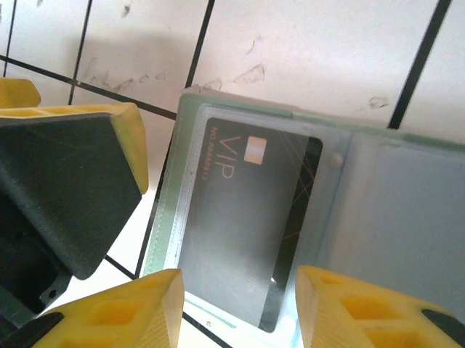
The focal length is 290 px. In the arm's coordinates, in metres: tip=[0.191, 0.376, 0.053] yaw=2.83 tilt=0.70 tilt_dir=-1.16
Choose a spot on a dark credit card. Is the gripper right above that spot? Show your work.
Dark credit card: pixel (254, 179)
Where the gripper would land: (278, 258)
Error right in the image ≈ -0.009 m
Error up in the image ≈ 0.035 m
Image right, in the arm's axes = (cos(yaw), sin(yaw)) = (cos(2.83), sin(2.83)) = (-0.952, 0.307)
Image up, in the arm's axes = (-sin(yaw), cos(yaw)) = (-0.307, -0.952)
Move = error right × image right + error up × image up = -0.009 × (-0.952, 0.307) + 0.035 × (-0.307, -0.952) = (-0.002, -0.036) m
New position = tip + move = (0.191, 0.376) + (-0.002, -0.036) = (0.189, 0.340) m
Length of the move = √((-0.002)² + (-0.036)²) = 0.036 m
Lined up (within 0.02 m)? 0.036 ≥ 0.02, so no
